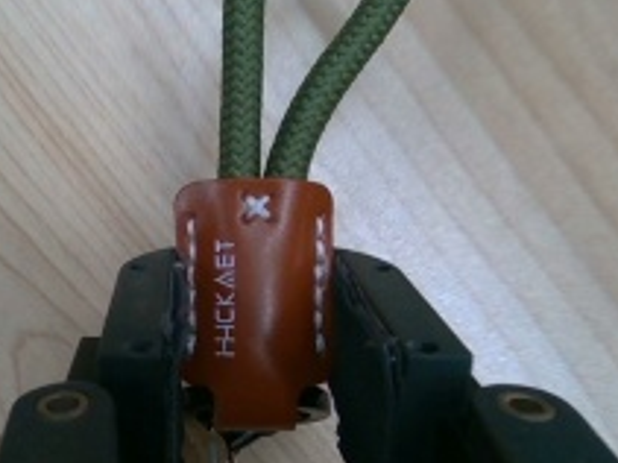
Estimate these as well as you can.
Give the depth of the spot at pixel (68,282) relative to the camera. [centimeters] 13.4 cm
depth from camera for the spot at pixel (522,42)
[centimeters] 15.6 cm
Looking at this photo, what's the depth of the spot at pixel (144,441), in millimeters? 72 mm
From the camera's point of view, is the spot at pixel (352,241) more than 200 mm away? no
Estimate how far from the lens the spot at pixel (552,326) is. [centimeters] 15.0 cm
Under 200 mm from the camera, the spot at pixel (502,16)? yes
